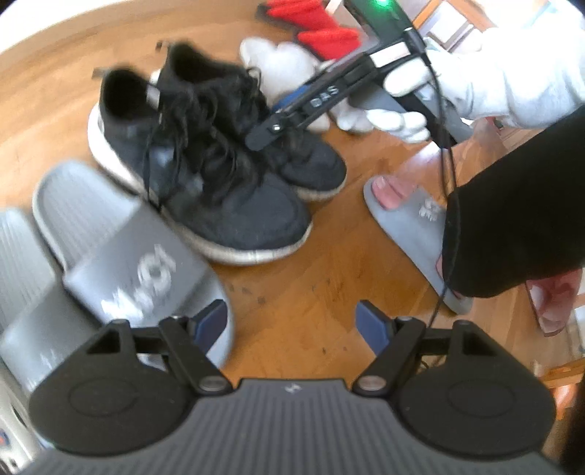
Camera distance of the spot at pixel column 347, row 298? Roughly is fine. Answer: 31 cm.
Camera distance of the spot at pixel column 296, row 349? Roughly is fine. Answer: 26 cm.
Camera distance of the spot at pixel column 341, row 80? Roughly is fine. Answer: 20 cm.
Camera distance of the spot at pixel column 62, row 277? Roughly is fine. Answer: 16 cm.
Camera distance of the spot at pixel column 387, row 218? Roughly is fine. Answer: 35 cm.
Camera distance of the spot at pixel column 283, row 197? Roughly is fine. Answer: 26 cm.
